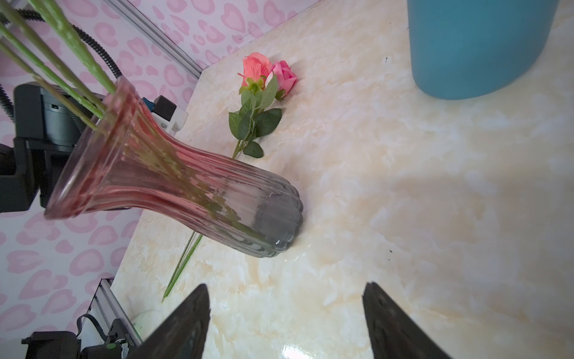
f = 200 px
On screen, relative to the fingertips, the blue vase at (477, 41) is higher.
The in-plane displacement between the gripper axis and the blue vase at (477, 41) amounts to 14.9 cm to the right and 10.7 cm up.
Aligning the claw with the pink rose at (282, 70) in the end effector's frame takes 0.1 cm to the left and 9.0 cm up.
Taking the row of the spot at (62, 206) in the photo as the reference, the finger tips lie below it.
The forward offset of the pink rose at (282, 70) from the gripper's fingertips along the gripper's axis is 34.1 cm.
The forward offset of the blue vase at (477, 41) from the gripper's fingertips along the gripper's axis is 11.8 cm.
